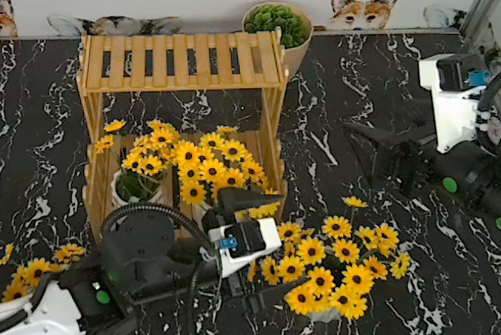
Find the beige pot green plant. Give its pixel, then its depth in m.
(294, 26), 1.110 m
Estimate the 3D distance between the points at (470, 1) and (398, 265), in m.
0.71
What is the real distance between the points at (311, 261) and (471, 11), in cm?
77.2
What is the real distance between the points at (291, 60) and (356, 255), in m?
0.43
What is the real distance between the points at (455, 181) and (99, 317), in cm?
37.8
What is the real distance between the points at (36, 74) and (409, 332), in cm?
82.9
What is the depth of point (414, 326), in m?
0.85
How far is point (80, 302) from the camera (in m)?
0.58
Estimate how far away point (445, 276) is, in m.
0.90
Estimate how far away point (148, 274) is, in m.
0.57
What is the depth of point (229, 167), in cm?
81.4
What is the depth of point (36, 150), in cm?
105.7
